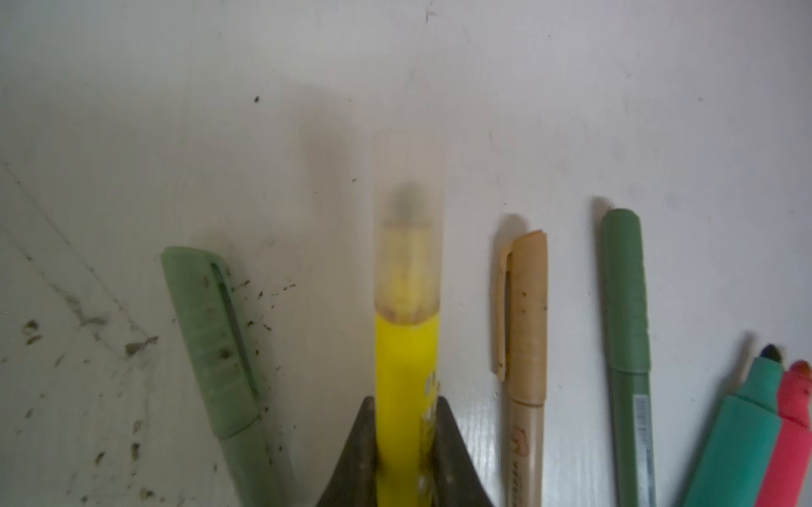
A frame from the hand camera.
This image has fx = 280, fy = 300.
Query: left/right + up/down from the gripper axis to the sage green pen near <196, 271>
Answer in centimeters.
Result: 6.7cm to the left, then 4.2cm up.
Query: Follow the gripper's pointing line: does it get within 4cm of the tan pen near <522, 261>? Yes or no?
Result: No.
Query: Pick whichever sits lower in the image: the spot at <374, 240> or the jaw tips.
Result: The jaw tips.
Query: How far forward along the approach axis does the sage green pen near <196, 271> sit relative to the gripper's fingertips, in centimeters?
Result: About 1.6cm.
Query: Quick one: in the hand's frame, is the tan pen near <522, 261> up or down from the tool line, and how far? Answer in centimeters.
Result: 3.8cm up.
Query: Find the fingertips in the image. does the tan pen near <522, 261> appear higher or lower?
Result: Higher.
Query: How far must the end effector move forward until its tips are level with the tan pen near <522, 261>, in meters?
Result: About 0.029m.
